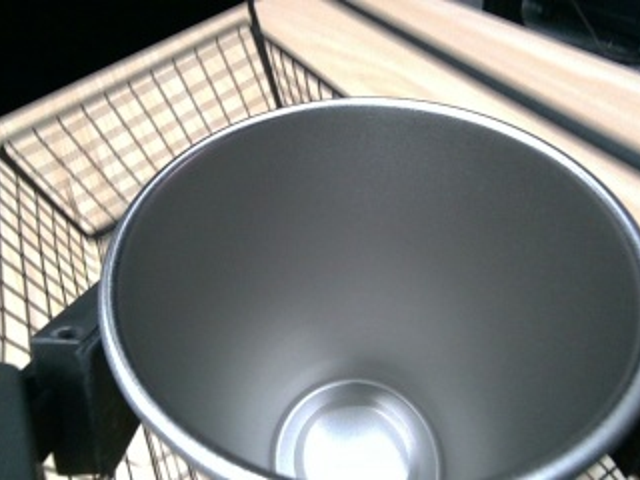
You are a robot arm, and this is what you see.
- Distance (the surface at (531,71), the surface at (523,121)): 2.0 inches
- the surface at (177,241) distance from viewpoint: 3.4 inches
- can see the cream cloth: no
